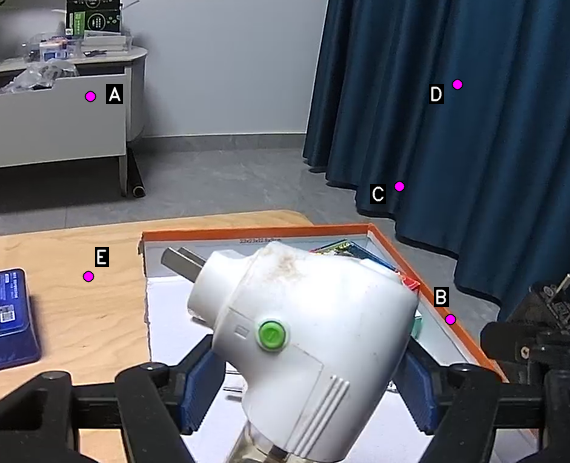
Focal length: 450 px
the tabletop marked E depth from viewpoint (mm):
371
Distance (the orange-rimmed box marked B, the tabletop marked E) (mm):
299
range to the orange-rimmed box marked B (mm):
310
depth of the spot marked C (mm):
1288
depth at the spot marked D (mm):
1003
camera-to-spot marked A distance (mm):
1009
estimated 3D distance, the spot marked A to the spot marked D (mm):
886
